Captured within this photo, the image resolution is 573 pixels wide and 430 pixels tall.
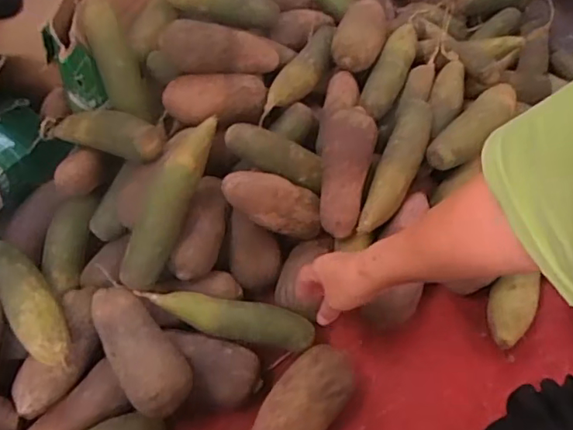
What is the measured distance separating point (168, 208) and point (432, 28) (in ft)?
2.256

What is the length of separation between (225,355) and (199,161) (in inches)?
9.52

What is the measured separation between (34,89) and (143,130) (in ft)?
0.913

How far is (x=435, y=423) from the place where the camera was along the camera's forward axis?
66.4 centimetres

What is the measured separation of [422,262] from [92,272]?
46.8cm

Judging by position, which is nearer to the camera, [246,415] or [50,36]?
[246,415]

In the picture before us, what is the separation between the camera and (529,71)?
99.6 centimetres

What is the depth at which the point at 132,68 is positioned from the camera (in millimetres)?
785

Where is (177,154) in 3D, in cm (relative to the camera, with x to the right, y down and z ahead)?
(-13.6, -7.5, 66.9)

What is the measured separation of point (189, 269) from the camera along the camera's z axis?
687mm

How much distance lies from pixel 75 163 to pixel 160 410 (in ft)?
1.113

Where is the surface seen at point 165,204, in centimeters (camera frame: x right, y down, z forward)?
(-15.0, -1.3, 66.2)

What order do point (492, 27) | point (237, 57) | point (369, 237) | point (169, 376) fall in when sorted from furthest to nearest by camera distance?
point (492, 27) > point (237, 57) > point (369, 237) > point (169, 376)

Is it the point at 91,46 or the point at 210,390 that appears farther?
the point at 91,46

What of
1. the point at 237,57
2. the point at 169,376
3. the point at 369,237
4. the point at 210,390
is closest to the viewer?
the point at 169,376

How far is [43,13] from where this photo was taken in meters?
0.966

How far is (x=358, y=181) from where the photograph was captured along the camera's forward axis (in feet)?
2.391

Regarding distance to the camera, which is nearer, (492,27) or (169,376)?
(169,376)

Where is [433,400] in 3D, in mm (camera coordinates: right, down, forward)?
(188, 236, 685)

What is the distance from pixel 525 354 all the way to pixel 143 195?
544mm

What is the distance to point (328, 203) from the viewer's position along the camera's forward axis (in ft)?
2.383

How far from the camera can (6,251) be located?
27.48 inches

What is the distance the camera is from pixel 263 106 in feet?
2.595
